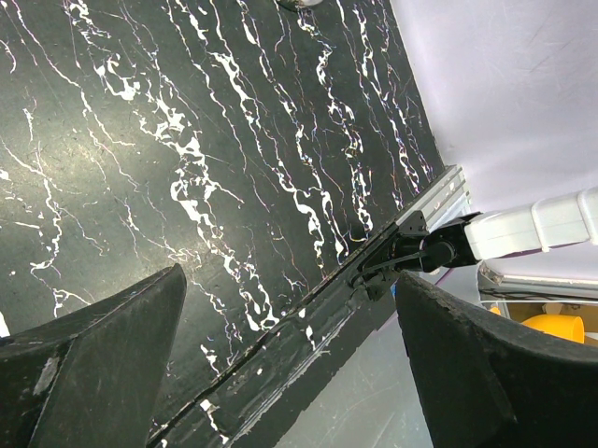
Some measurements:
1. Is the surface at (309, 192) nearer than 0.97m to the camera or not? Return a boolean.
True
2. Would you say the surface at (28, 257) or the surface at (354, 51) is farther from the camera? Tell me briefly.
Probably the surface at (354, 51).
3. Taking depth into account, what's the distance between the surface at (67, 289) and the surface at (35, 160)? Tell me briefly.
My estimate is 0.118m.
